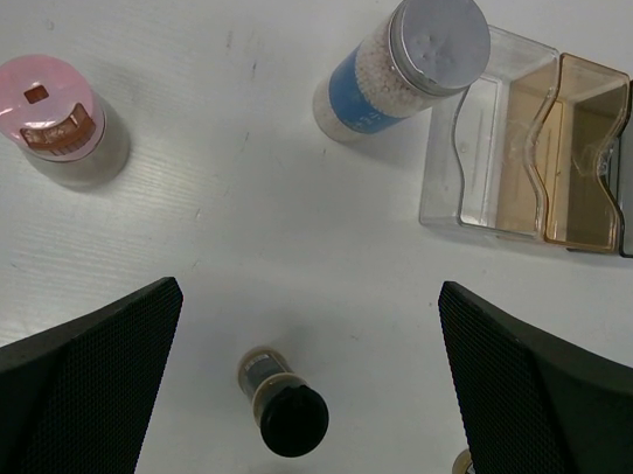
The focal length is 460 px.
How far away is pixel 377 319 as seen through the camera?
387 millimetres

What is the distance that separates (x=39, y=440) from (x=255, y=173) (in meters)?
0.288

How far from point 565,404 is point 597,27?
1.731 feet

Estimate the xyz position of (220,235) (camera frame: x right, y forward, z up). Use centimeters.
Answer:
(-7.3, 34.7, 0.1)

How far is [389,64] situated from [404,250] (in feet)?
0.609

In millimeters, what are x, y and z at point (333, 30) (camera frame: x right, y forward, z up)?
(14, 374, 170)

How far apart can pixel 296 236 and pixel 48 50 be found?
21.7cm

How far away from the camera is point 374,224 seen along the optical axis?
0.386 meters

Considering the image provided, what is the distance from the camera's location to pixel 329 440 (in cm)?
37.6

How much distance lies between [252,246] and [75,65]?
0.582 ft

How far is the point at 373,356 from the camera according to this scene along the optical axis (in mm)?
386

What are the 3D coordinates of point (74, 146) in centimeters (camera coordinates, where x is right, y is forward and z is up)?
(-12.3, 23.2, 4.6)

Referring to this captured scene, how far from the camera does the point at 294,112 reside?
365 mm

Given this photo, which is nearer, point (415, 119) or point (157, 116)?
point (157, 116)

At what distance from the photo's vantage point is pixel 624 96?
0.392 m

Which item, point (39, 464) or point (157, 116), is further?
point (157, 116)

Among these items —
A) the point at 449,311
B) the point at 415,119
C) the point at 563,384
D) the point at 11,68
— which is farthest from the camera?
the point at 415,119

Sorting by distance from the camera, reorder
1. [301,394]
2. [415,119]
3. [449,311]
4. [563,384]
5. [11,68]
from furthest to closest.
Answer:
[415,119]
[301,394]
[11,68]
[449,311]
[563,384]

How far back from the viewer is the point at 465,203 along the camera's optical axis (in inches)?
16.26

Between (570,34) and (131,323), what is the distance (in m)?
0.507

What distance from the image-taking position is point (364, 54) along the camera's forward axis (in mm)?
267

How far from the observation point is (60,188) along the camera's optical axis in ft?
1.032

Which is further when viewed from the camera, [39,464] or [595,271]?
[595,271]
